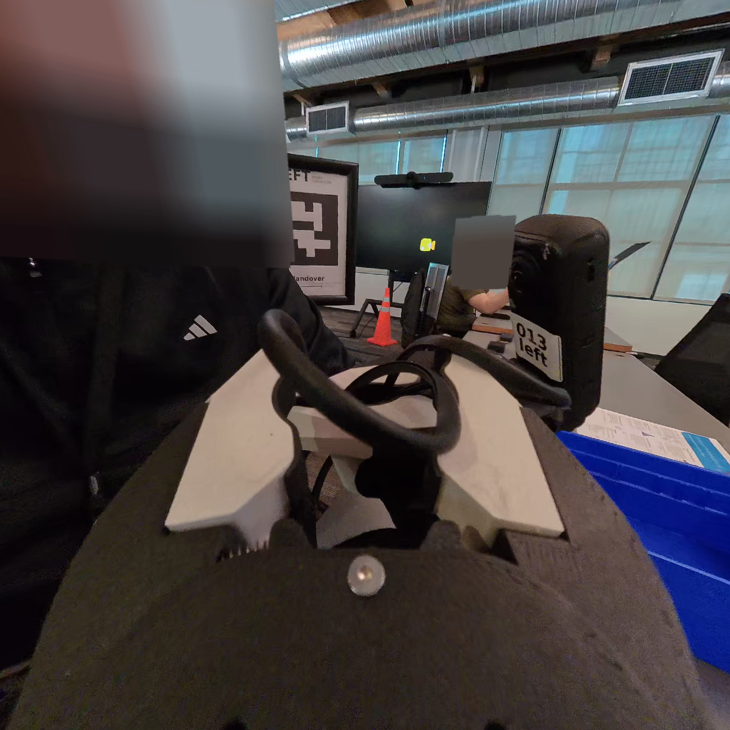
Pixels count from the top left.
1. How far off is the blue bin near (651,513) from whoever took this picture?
Close to 44 centimeters.
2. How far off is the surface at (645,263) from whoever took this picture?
Close to 393 centimeters.
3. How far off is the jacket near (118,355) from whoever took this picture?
Close to 26 centimeters.
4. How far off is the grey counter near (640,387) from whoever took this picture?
Close to 103 centimeters.
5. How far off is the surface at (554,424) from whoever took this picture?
Close to 15 centimeters.
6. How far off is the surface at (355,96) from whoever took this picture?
Close to 433 centimeters.
